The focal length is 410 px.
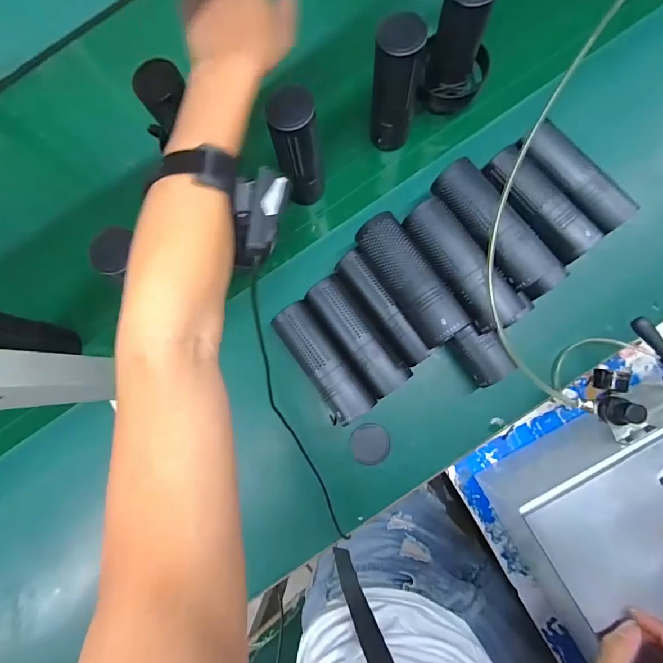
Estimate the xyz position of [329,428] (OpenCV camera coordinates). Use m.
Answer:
(-0.004, 0.128, 0.546)

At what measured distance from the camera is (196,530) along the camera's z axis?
210mm

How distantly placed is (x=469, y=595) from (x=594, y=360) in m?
0.341

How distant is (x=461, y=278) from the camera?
462 millimetres

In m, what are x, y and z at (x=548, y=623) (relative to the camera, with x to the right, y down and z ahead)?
(0.270, 0.366, 0.522)

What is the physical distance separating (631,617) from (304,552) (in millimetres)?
335

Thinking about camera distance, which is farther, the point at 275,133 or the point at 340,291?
the point at 340,291

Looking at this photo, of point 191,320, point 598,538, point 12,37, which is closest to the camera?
point 191,320

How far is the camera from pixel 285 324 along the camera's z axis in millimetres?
517

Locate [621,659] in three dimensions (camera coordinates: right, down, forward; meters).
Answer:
(0.239, 0.272, 0.347)

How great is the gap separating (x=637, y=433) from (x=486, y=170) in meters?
0.346

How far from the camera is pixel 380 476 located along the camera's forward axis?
53.3 cm

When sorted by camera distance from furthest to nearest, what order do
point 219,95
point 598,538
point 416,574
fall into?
point 416,574 → point 598,538 → point 219,95

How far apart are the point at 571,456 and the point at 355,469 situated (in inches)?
11.14

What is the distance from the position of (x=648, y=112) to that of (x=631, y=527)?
0.550 meters

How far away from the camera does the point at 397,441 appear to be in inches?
21.03

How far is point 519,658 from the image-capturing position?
52.8 cm

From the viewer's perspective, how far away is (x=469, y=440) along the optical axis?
1.764ft

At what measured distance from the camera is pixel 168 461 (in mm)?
222

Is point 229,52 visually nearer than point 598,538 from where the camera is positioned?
Yes

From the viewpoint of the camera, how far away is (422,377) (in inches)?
21.17

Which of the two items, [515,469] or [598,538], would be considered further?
[515,469]

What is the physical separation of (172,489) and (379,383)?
319 millimetres
